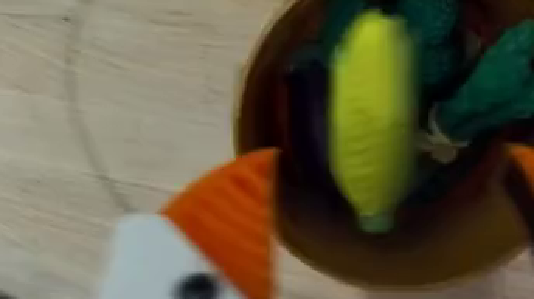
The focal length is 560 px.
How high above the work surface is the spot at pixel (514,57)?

About 9.1cm

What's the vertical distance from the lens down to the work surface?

About 33.2cm

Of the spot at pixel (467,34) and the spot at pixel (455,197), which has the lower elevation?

The spot at pixel (455,197)

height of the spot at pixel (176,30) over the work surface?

About 0.0cm

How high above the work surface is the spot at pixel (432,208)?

About 2.4cm

